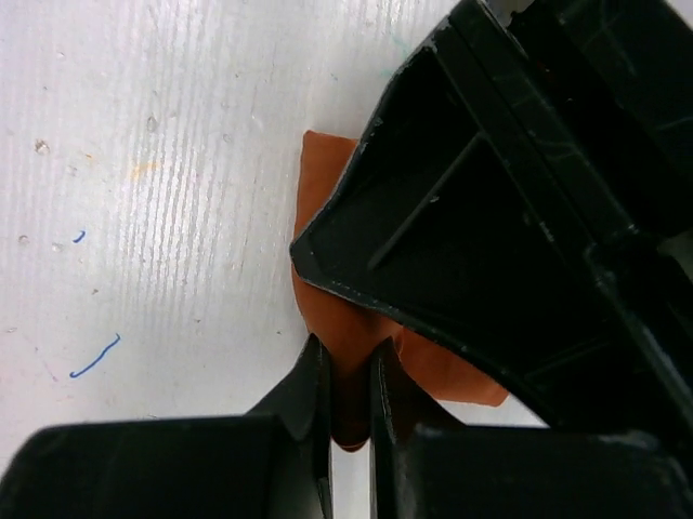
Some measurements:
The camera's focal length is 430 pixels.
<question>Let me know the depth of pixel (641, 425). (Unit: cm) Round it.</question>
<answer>About 6 cm</answer>
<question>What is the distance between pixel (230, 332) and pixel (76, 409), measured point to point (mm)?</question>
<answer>About 64 mm</answer>
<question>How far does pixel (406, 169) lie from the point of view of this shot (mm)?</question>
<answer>About 100 mm</answer>
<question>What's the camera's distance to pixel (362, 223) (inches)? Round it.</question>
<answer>About 4 in</answer>
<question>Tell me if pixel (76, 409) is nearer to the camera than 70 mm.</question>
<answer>No</answer>
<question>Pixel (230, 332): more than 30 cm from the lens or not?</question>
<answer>No</answer>
